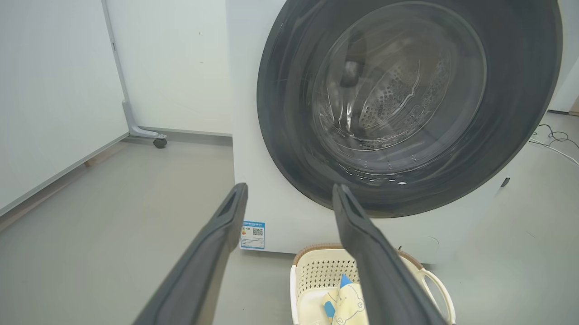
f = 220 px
Estimate depth: the point at (114, 139).
(A) 732 mm
(B) 1028 mm
(C) 521 mm
(D) 371 mm
B
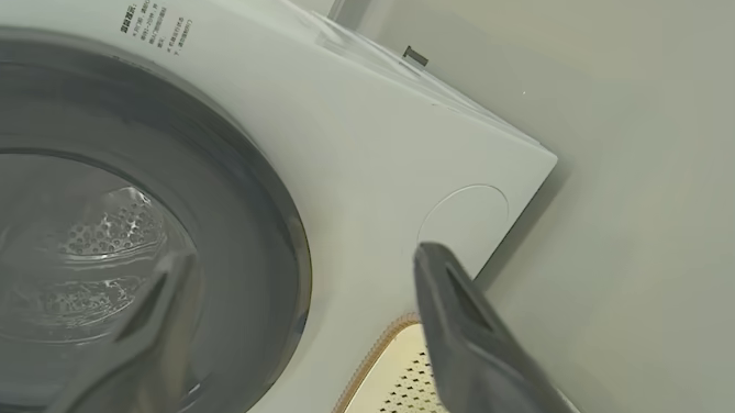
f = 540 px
Estimate depth: the point at (607, 31).
(A) 625 mm
(B) 324 mm
A
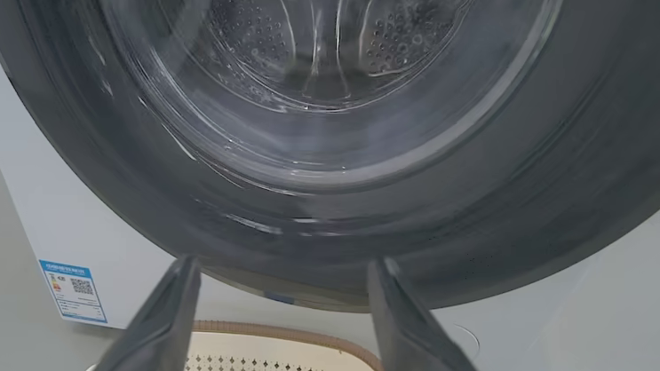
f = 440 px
Estimate depth: the point at (545, 88).
(A) 180 mm
(B) 305 mm
B
